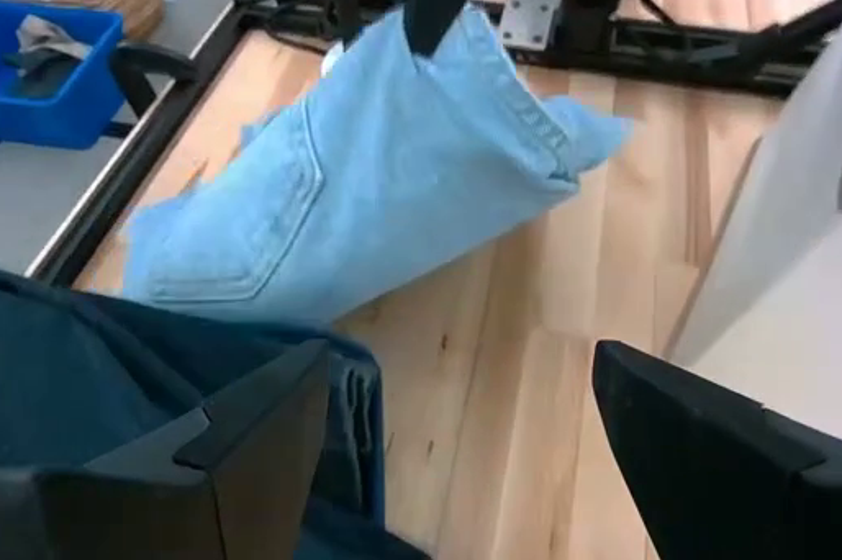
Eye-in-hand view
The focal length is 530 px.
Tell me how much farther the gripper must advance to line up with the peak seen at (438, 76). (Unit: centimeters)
approx. 12.1 cm

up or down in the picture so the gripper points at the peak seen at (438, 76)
up

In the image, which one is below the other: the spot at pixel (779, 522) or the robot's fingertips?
the spot at pixel (779, 522)

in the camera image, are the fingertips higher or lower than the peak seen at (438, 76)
lower

